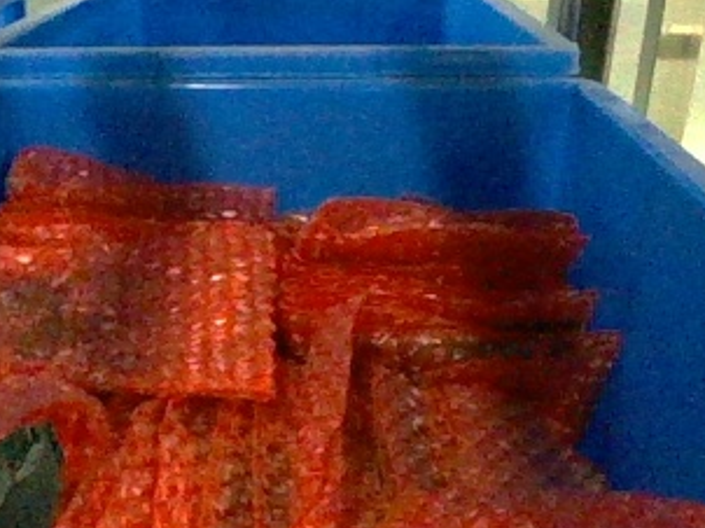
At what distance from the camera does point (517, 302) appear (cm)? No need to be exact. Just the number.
43
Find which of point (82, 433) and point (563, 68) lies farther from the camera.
point (563, 68)
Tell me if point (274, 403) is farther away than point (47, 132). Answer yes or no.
no
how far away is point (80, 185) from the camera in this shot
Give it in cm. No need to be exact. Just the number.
47
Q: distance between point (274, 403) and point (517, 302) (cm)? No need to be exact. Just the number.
13
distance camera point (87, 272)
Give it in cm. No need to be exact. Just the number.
43
